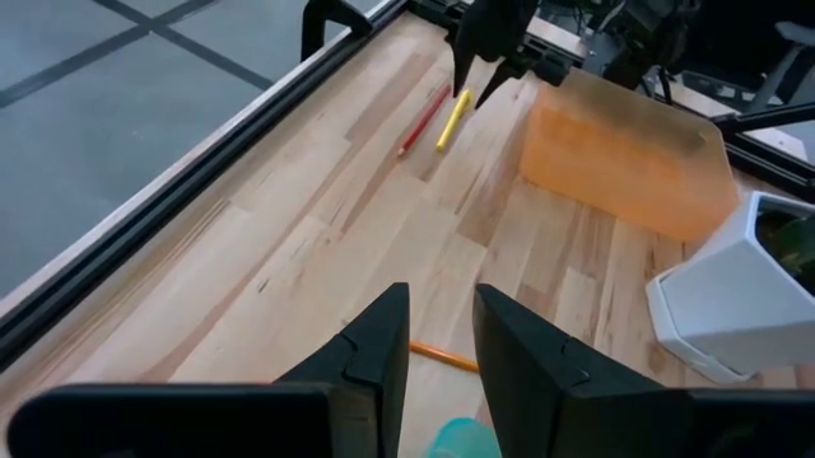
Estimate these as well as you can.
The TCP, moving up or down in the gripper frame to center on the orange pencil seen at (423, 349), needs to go 163 millimeters down.
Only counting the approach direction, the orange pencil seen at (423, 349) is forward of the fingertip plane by 206 millimeters.
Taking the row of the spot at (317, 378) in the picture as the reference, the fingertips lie above it.
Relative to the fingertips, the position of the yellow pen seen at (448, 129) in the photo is higher.
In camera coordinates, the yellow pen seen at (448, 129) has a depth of 527 millimeters.
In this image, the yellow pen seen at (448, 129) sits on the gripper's right.
